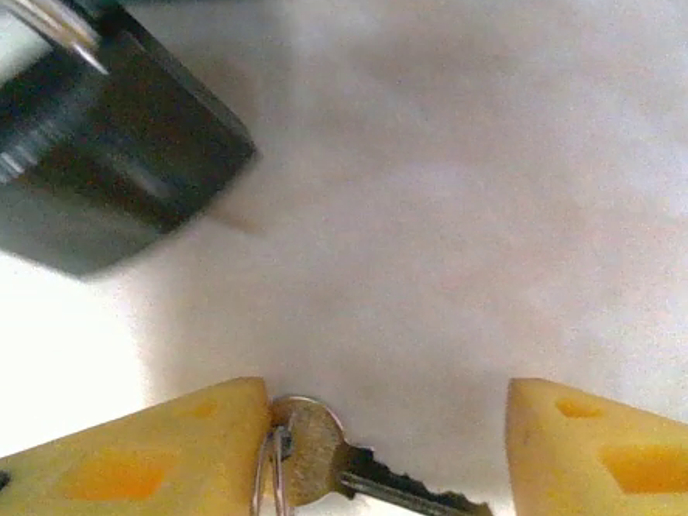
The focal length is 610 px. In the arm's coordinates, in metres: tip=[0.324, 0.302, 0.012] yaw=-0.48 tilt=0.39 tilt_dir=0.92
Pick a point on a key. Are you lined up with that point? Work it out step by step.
Key: pixel (324, 465)
Where the gripper would land: (386, 395)
Gap right in the image ≈ -0.010 m
Gap up in the image ≈ -0.011 m
Image right, in the arm's axes = (cos(yaw), sin(yaw)) = (cos(-0.48), sin(-0.48)) = (0.887, -0.462)
Image up, in the arm's axes = (-sin(yaw), cos(yaw)) = (0.462, 0.887)
Move = gap right × image right + gap up × image up = -0.010 × (0.887, -0.462) + (-0.011) × (0.462, 0.887) = (-0.014, -0.005) m
Target = tip + move = (0.324, 0.302) + (-0.014, -0.005) = (0.310, 0.297) m
Length of the move = √((-0.014)² + (-0.005)²) = 0.015 m
Lined up (within 0.02 m)? 0.015 < 0.02, so yes
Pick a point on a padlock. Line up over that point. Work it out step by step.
Padlock: pixel (99, 147)
Where the gripper would land: (386, 395)
Gap right in the image ≈ -0.033 m
Gap up in the image ≈ 0.040 m
Image right, in the arm's axes = (cos(yaw), sin(yaw)) = (cos(-0.48), sin(-0.48)) = (0.887, -0.462)
Image up, in the arm's axes = (-sin(yaw), cos(yaw)) = (0.462, 0.887)
Move = gap right × image right + gap up × image up = -0.033 × (0.887, -0.462) + 0.040 × (0.462, 0.887) = (-0.011, 0.051) m
Target = tip + move = (0.324, 0.302) + (-0.011, 0.051) = (0.313, 0.353) m
Length of the move = √((-0.011)² + 0.051²) = 0.052 m
Lined up before the move (within 0.02 m)? 0.052 ≥ 0.02, so no
